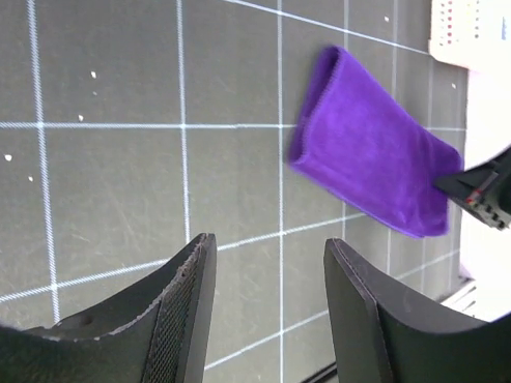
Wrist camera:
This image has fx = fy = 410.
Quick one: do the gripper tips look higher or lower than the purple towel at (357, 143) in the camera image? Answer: lower
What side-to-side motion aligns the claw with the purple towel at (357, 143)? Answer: 9.7 cm right
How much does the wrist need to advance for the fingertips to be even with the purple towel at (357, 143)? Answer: 26.6 cm
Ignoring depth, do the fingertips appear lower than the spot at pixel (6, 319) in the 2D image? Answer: no
